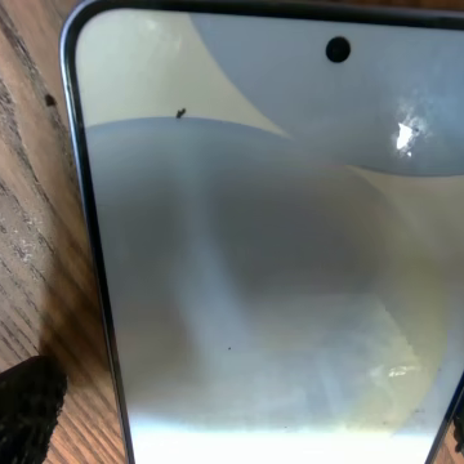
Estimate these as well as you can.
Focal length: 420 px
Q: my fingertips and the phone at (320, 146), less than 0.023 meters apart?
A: no
